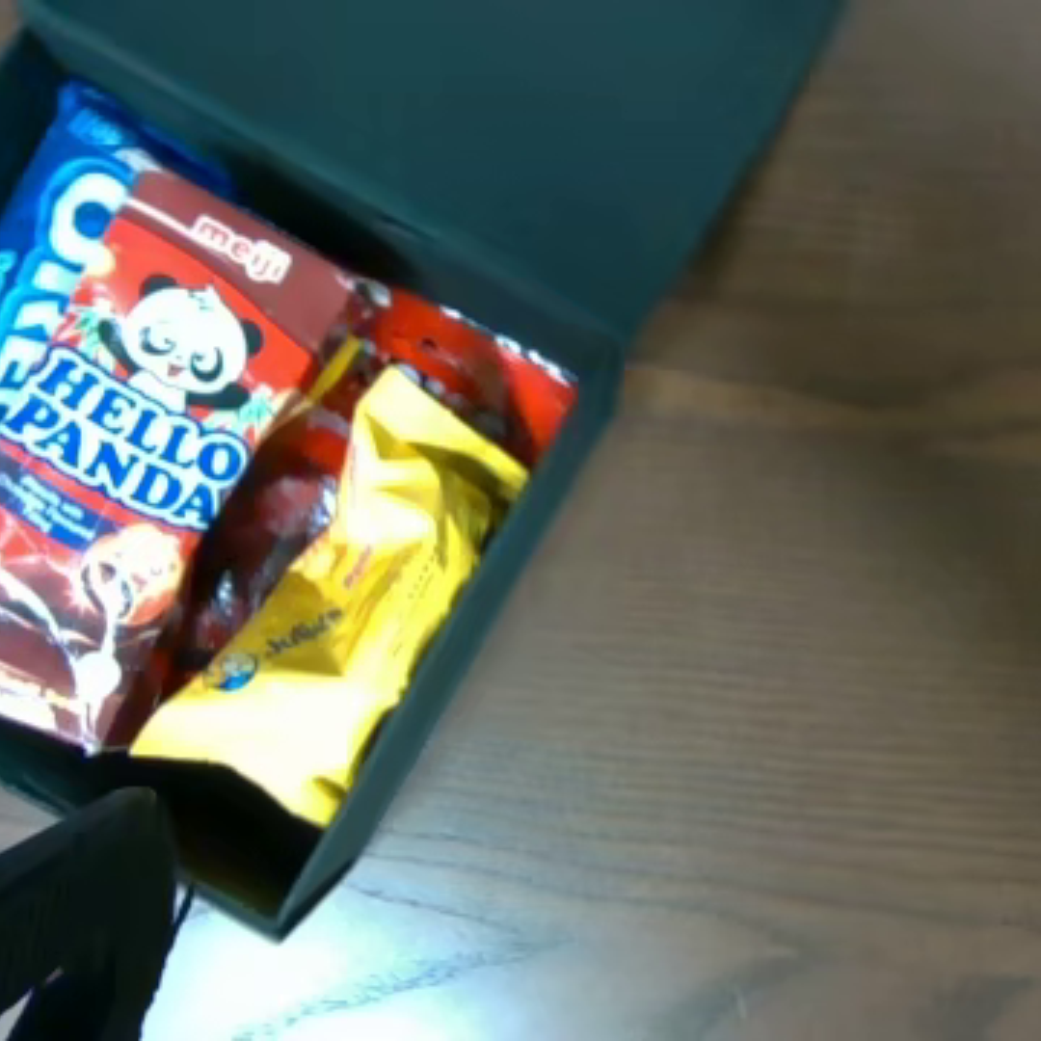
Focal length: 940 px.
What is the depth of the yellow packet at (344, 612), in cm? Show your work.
Actual size: about 10.8 cm
Opposite edges: (239, 771), (467, 427)
Apparent size = sqrt((467 - 239)^2 + (771 - 427)^2) = 413 px
Distance = focal length * actual size / apparent size = 940 * 10.8 / 413 = 24.6 cm
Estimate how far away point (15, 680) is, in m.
0.231
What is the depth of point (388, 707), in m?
0.249
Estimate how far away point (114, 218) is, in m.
0.241
